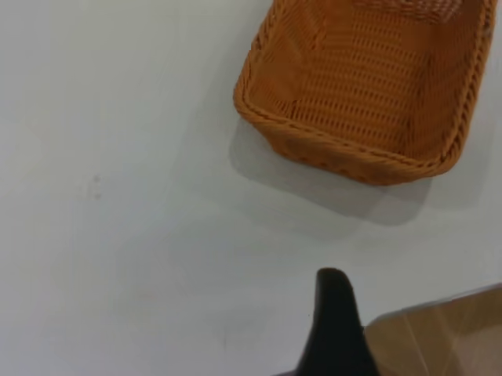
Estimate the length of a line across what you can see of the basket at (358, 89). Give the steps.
True size: about 20.4 cm
Edges: (234, 92), (477, 92)
Apparent size = 477 - 234 = 243 px
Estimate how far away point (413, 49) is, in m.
0.535
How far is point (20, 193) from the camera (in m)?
0.483
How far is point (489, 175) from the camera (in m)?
0.478
